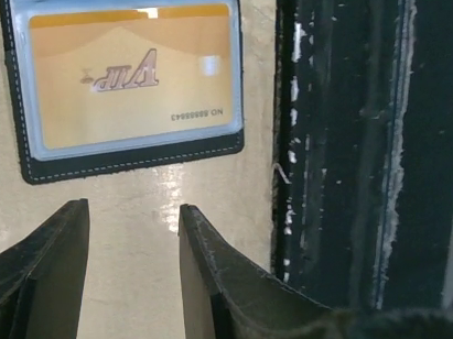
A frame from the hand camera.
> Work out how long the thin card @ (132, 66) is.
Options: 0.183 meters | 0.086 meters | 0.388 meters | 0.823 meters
0.086 meters
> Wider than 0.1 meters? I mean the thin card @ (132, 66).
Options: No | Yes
No
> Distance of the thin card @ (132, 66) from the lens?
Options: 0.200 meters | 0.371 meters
0.200 meters
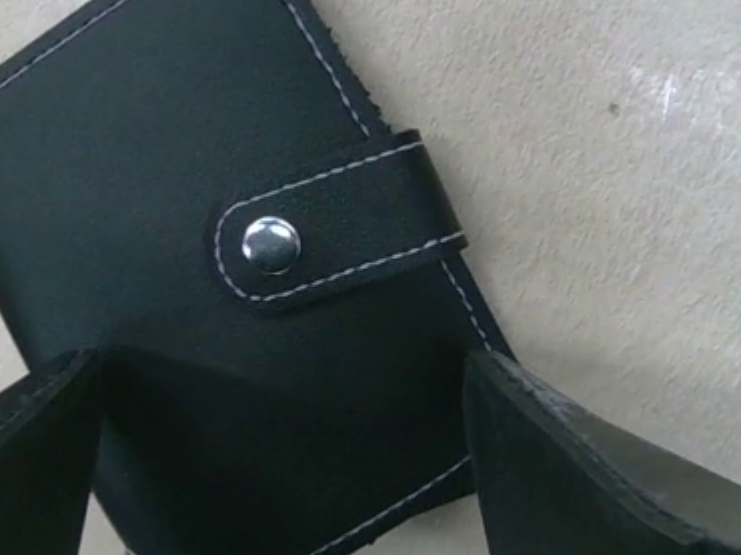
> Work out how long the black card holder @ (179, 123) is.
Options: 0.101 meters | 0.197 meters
0.101 meters
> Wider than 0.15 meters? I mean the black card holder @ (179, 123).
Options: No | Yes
No
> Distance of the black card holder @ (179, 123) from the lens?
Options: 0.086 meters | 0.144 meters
0.144 meters
